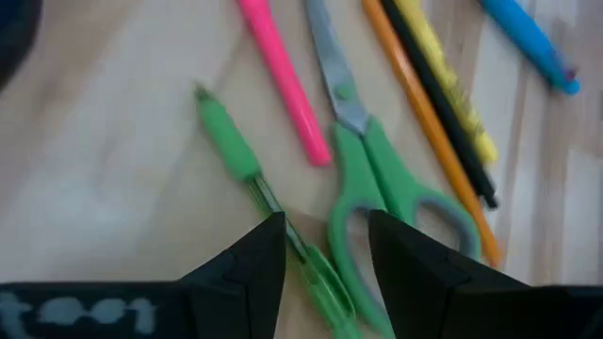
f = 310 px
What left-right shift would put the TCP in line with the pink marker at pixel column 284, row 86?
19 mm left.
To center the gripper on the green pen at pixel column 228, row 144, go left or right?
Left.
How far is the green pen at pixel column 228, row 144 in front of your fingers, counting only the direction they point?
22 mm.
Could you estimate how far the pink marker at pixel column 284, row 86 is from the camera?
137 mm.
